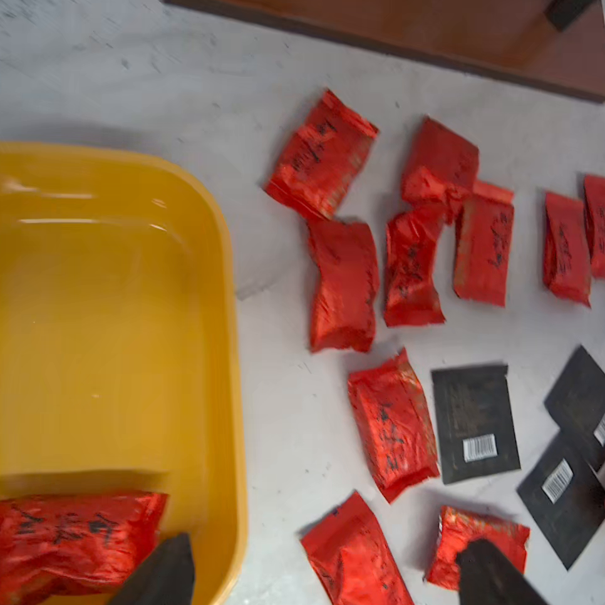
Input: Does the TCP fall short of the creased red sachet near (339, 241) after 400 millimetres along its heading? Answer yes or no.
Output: no
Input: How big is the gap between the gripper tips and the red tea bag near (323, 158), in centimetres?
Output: 28.6
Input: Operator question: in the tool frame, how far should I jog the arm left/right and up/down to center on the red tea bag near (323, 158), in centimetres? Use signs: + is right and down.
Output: (-0.6, -4.8)
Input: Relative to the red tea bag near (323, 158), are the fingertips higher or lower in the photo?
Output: lower
